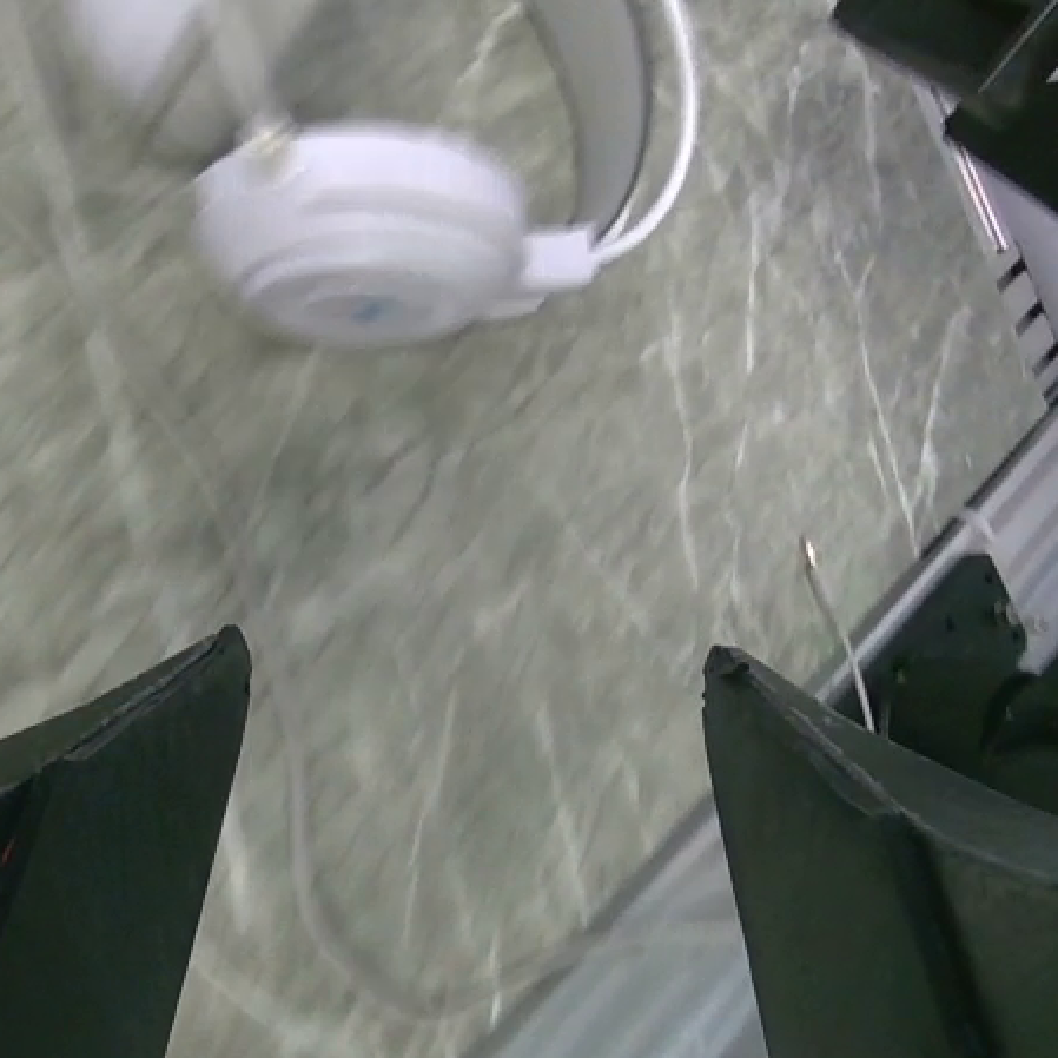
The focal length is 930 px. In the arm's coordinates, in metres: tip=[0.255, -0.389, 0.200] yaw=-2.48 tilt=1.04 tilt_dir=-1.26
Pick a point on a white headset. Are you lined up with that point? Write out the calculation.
White headset: at (361, 234)
Spot straight below the gripper: (226, 632)
Gap right in the picture ≈ 0.012 m
Gap up in the picture ≈ 0.106 m
Picture right, in the arm's axes = (cos(yaw), sin(yaw)) = (cos(-2.48), sin(-2.48)) = (-0.789, -0.614)
Picture up, in the arm's axes = (-sin(yaw), cos(yaw)) = (0.614, -0.789)
Move = gap right · picture right + gap up · picture up = 0.012 · (-0.789, -0.614) + 0.106 · (0.614, -0.789) = (0.056, -0.091) m
New position = tip + move = (0.255, -0.389) + (0.056, -0.091) = (0.311, -0.480) m
Distance to move = √(0.056² + (-0.091)²) = 0.107 m
Lined up (within 0.02 m)? 0.107 ≥ 0.02, so no
